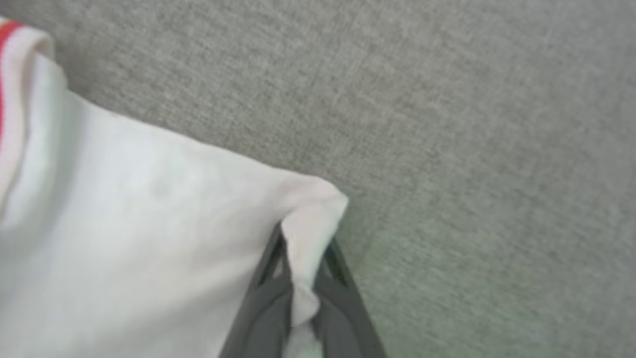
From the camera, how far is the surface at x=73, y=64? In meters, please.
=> 0.081
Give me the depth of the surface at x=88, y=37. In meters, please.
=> 0.083
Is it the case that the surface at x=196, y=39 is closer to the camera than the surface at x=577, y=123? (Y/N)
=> Y.
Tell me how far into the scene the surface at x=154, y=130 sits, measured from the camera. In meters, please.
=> 0.083
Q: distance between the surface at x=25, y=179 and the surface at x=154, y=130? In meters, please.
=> 0.027
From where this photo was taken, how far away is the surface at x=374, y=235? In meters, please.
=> 0.095
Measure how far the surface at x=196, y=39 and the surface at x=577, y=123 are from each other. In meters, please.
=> 0.110
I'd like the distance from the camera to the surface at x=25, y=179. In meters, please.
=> 0.069
